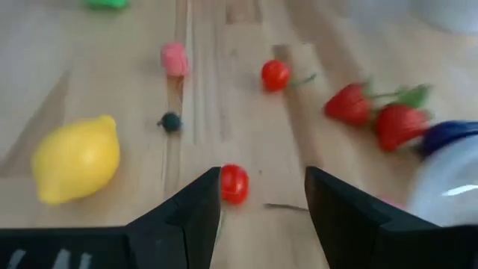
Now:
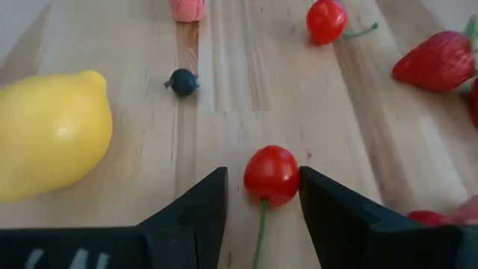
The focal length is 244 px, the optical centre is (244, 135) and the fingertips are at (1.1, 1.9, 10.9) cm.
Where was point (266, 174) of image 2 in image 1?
[225, 183]
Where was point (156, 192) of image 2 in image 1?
[150, 201]
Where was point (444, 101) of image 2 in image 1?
[359, 132]
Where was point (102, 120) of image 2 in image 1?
[114, 151]
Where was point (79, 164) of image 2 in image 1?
[97, 181]
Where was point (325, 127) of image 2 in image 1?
[272, 151]
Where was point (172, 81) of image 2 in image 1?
[162, 121]
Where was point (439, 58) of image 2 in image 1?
[349, 102]
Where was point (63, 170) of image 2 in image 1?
[87, 185]
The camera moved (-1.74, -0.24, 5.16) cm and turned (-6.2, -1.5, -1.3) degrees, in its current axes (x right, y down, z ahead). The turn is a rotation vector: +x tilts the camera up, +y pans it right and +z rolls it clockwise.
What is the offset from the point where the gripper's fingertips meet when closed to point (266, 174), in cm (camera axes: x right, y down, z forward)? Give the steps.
Match in image 1: (225, 183)
Lens distortion: small
Corrected for the turn = (225, 183) rotated by (6.2, 1.5, 1.3) degrees = (231, 156)
Disparity in x = 231 - 266 = -35 px
Pixels from centre = 231 - 244 = -13 px
Depth = (focal length * move right - pixels from centre * move ahead) / disparity = (244 * (-1.74) - (-13) * 5.16) / (-35) = (-424.56 - (-67.08)) / (-35) = -357.48 / (-35) = 10.2 cm
Right of the camera = (x - centre x) * depth / focal length = (266 - 244) * 10.2 / 244 = 0.9 cm
Down from the camera = (y - centre y) * depth / focal length = (174 - 135) * 10.2 / 244 = 1.6 cm
From the fingertips = (right, down, depth) - fingertips = (0.9, 1.6, 10.2) - (1.1, 1.9, 10.9) = (-0.2, -0.3, -0.7) cm
Between the fingers? yes
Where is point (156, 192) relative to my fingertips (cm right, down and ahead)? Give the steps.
Match in image 1: (150, 201)
Lens distortion: small
Corrected for the turn = (150, 201) rotated by (6.2, 1.5, 1.3) degrees = (158, 171)
Disparity in y = 171 - 192 = -21 px
Pixels from centre = 171 - 135 = 36 px
Depth = (focal length * move down - pixels from centre * move ahead) / disparity = (244 * (-0.24) - 36 * 5.16) / (-21) = (-58.56 - 185.76) / (-21) = -244.32 / (-21) = 11.6 cm
Right of the camera = (x - centre x) * depth / focal length = (156 - 244) * 11.6 / 244 = -4.2 cm
Down from the camera = (y - centre y) * depth / focal length = (192 - 135) * 11.6 / 244 = 2.7 cm
From the fingertips = (right, down, depth) - fingertips = (-4.2, 2.7, 11.6) - (1.1, 1.9, 10.9) = (-5.3, 0.8, 0.7) cm
Between the fingers? no
